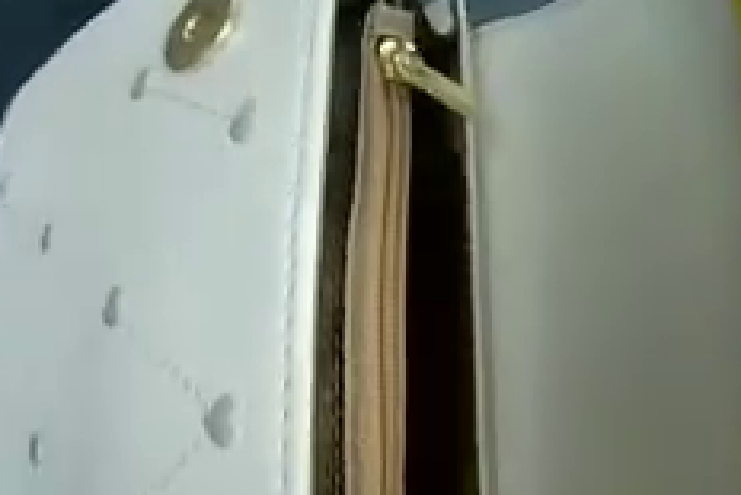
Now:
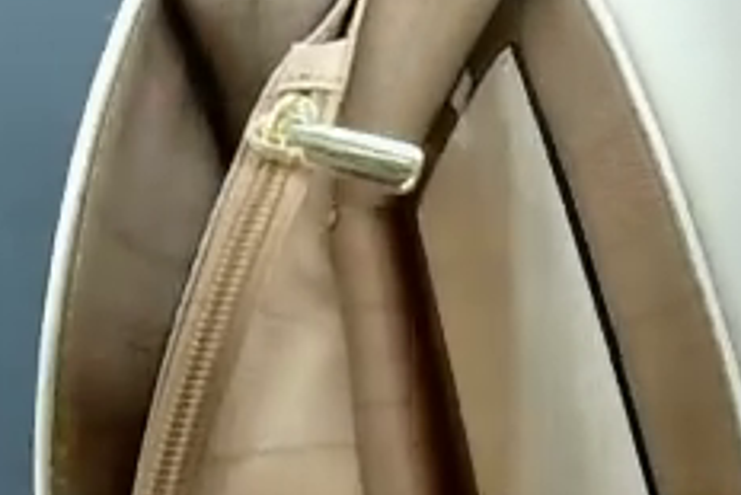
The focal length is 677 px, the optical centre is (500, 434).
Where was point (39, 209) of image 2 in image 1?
out of view
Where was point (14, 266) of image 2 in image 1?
out of view
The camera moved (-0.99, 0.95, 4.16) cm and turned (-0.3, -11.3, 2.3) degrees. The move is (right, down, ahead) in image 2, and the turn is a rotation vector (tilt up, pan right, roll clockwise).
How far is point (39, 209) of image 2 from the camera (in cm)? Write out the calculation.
Same point in image 1: out of view, so can't triangulate
Depth by eye ~ 14.9 cm
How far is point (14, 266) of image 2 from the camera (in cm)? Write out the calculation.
Same point in image 1: out of view, so can't triangulate
Depth by eye ~ 14.5 cm
